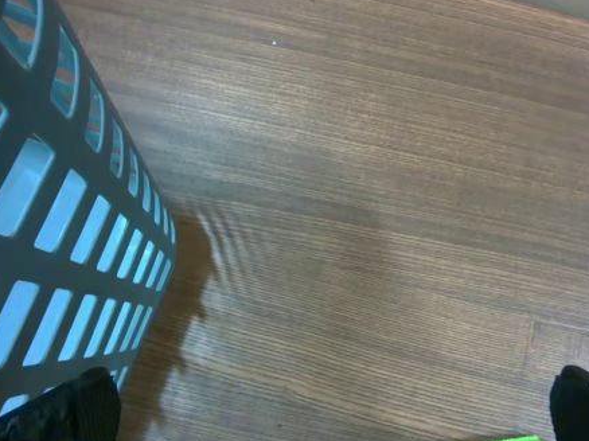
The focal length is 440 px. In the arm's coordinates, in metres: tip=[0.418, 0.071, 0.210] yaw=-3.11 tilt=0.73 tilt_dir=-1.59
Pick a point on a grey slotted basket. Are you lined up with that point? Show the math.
Grey slotted basket: pixel (42, 250)
Where the gripper would land if lowered straight down: (319, 368)
Gap right in the picture ~ -0.089 m
Gap up in the picture ~ 0.038 m
Picture right, in the arm's axes = (cos(yaw), sin(yaw)) = (cos(-3.11), sin(-3.11)) = (-1.000, -0.032)
Picture up, in the arm's axes = (-sin(yaw), cos(yaw)) = (0.032, -1.000)
Move = gap right * picture right + gap up * picture up = -0.089 * (-1.000, -0.032) + 0.038 * (0.032, -1.000) = (0.090, -0.035) m
Target = tip + move = (0.418, 0.071) + (0.090, -0.035) = (0.508, 0.036) m
Distance to move = sqrt(0.090**2 + (-0.035)**2) = 0.097 m
Lined up (within 0.02 m)? 0.097 >= 0.02, so no
